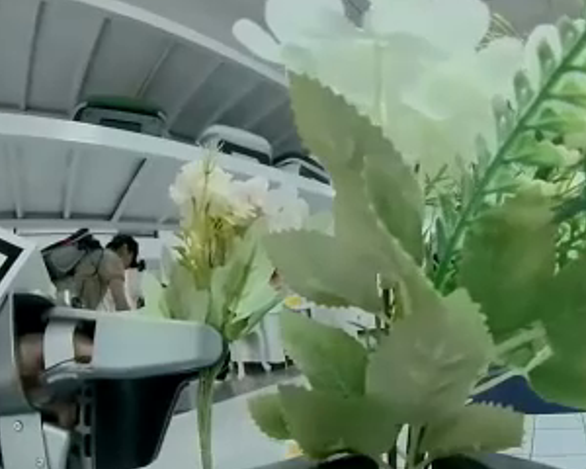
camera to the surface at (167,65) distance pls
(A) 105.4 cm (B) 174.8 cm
(A)
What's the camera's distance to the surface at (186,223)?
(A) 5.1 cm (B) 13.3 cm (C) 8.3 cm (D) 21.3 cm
(D)
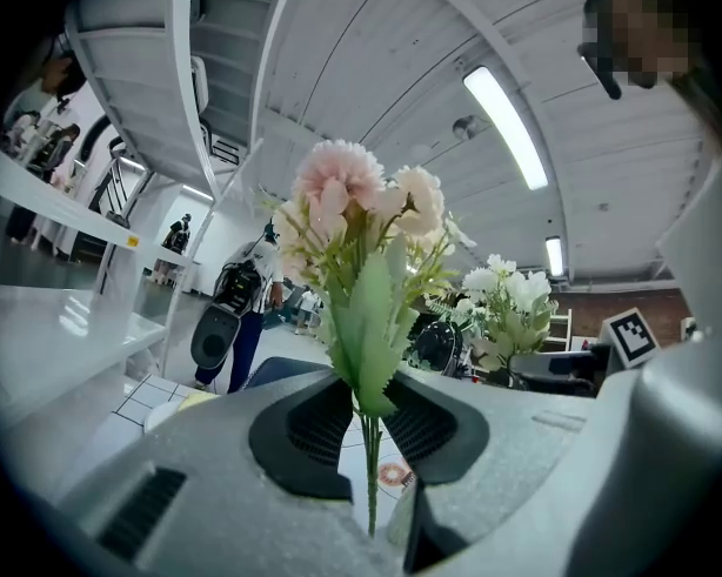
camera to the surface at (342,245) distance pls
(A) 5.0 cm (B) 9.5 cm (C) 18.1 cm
(B)
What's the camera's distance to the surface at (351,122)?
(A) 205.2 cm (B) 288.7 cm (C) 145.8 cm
(C)
